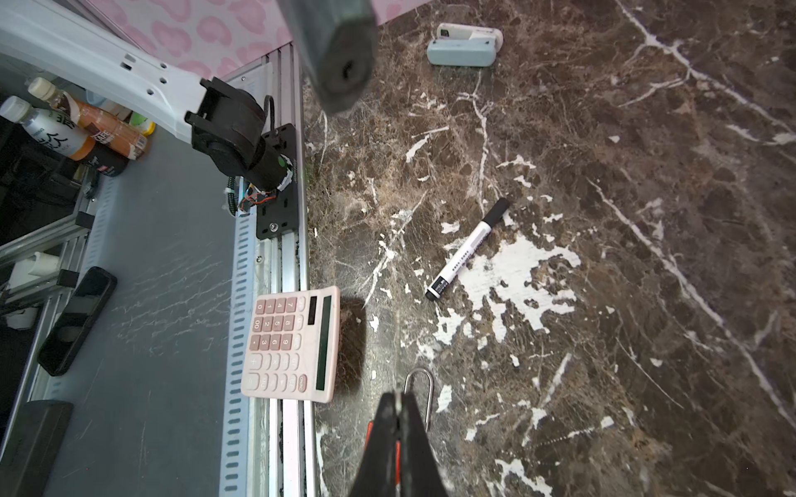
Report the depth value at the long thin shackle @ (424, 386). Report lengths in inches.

12.0 inches

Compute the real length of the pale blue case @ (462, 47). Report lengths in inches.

4.2 inches

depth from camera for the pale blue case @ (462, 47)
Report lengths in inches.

16.0 inches

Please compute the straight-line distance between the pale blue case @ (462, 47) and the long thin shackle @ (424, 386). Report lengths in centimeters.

43.3 centimeters

